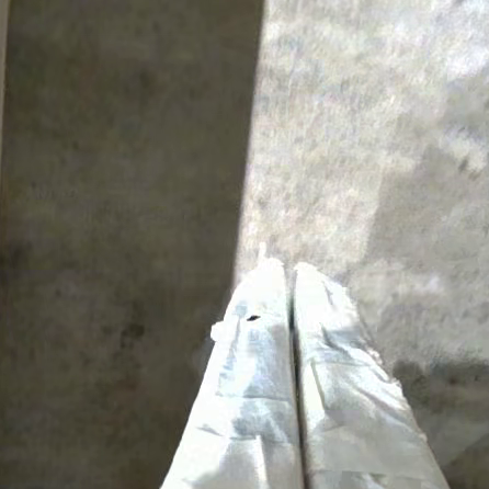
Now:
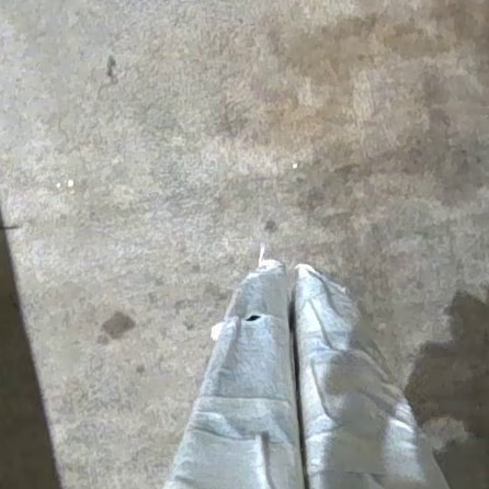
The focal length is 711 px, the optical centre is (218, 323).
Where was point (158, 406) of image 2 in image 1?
[388, 33]
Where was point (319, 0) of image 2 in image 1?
out of view
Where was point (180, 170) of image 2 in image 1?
out of view
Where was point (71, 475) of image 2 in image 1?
[269, 83]
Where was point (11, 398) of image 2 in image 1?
out of view
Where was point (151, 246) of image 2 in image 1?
out of view
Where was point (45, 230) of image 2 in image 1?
out of view
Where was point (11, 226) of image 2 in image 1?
out of view
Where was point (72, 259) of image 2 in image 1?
out of view
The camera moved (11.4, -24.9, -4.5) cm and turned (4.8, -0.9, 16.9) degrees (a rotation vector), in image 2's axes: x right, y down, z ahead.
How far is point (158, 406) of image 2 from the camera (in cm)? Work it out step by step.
Match in image 1: (388, 33)
Lens distortion: small
Corrected for the turn = (388, 33) rotated by (-4.8, 0.9, -16.9) degrees = (313, 62)
Shift in y = 62 - 406 = -344 px
Pixels from centre = 62 - 323 = -261 px
Depth = (focal length * move down - pixels from centre * move ahead) / shift = (711 * (-24.9) - (-261) * (-4.5)) / (-344) = (-17703.9 - 1174.5) / (-344) = -18878.4 / (-344) = 54.9 cm
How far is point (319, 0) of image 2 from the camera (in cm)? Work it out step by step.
Match in image 1: out of view, so can't triangulate
Depth by eye ≈ 51.8 cm
